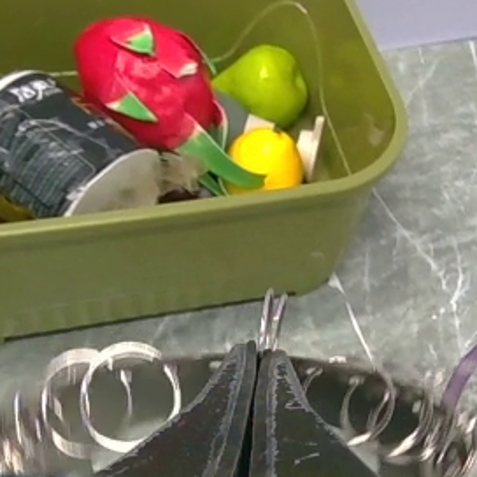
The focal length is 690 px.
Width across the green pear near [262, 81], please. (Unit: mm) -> about 74 millimeters
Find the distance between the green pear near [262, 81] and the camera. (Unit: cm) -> about 61.2 centimeters
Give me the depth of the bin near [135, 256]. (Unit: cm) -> about 46.0 centimeters
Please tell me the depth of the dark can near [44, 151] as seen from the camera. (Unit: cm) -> about 43.4 centimeters
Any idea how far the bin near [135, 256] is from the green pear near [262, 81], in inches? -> about 9.2 inches
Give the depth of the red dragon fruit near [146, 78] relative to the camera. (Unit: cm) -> about 49.8 centimeters
